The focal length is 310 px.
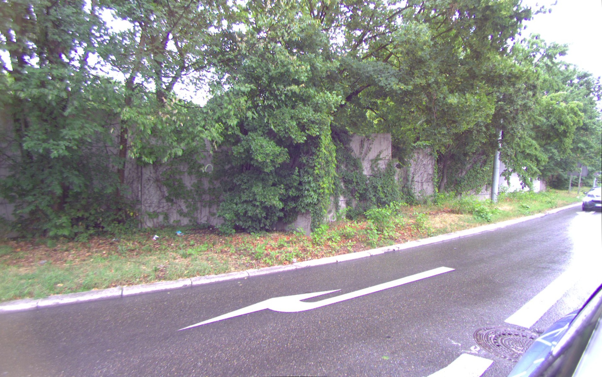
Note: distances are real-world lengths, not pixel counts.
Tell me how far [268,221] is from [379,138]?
609 centimetres

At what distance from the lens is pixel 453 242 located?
28.2ft

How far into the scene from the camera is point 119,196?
7883mm

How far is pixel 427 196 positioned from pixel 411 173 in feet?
4.39

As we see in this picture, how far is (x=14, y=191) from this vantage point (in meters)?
6.72

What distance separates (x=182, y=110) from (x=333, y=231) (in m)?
4.67

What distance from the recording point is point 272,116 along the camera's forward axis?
6.97 m

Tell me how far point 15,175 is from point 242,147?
4.83 m

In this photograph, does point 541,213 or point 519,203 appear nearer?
point 541,213

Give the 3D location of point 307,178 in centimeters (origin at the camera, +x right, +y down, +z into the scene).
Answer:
(26, -15, 801)

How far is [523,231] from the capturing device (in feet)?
33.6

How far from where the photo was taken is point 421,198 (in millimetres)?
15524

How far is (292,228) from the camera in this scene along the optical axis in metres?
8.37

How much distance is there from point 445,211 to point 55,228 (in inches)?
517

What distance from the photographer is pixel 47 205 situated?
6765mm

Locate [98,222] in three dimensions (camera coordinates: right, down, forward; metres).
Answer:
(-4.83, 0.88, 7.58)

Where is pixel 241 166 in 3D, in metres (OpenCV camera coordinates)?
(-1.49, -0.47, 8.43)

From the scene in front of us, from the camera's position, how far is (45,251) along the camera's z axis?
6.17 m

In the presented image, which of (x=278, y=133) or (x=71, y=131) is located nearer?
(x=71, y=131)

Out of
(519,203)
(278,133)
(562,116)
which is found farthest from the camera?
(562,116)

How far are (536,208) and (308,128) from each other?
1535cm

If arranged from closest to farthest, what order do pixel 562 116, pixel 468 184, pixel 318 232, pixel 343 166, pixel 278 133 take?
pixel 278 133
pixel 318 232
pixel 343 166
pixel 468 184
pixel 562 116

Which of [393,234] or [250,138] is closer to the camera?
[250,138]
